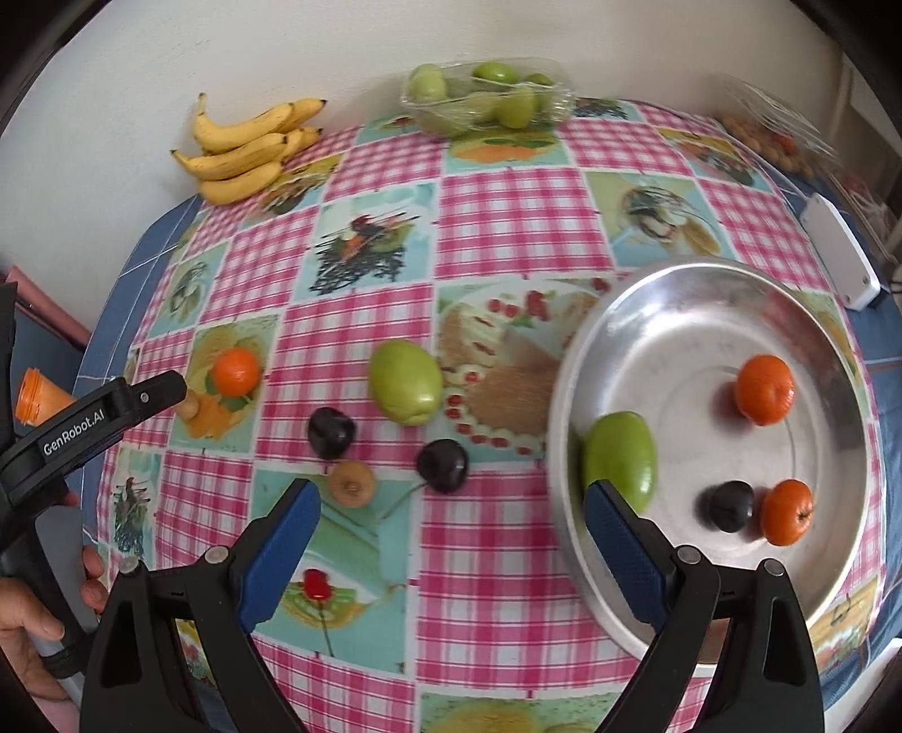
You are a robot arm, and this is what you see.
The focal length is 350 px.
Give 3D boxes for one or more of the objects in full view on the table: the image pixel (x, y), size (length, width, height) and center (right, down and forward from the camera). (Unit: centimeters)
- brown round fruit: [352, 484]; [2.3, 2.2, 2.2]; [-4.9, 6.2, 16.9] cm

